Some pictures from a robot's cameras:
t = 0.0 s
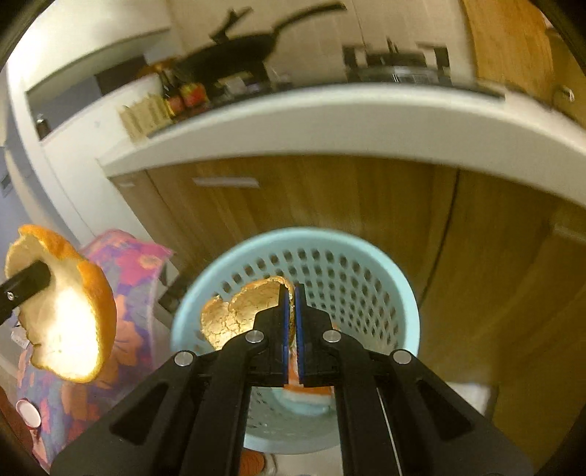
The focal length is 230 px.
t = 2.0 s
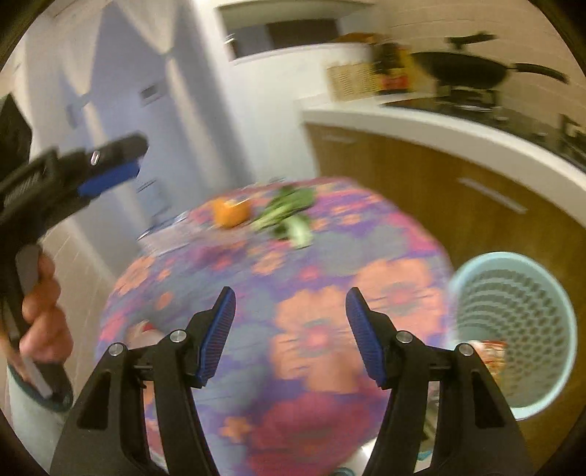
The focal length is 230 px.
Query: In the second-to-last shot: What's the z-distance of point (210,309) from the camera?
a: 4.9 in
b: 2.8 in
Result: a
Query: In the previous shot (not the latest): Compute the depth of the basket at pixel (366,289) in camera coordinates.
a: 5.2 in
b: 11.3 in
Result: b
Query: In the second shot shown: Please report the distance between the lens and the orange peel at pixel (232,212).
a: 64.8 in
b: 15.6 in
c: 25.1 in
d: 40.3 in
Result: b
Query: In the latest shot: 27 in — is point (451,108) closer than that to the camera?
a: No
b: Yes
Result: b
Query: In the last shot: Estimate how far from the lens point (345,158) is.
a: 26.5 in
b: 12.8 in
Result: a
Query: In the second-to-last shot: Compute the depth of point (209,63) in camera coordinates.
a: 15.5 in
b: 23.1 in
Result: a
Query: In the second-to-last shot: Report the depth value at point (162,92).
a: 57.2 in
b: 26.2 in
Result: b
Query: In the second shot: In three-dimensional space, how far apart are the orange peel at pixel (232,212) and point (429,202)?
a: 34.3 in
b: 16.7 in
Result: b
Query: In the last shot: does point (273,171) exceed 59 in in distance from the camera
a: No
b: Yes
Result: a
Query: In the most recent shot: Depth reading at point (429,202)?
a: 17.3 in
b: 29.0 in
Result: a
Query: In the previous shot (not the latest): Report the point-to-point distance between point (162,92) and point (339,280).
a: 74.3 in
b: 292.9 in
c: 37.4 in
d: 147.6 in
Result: c
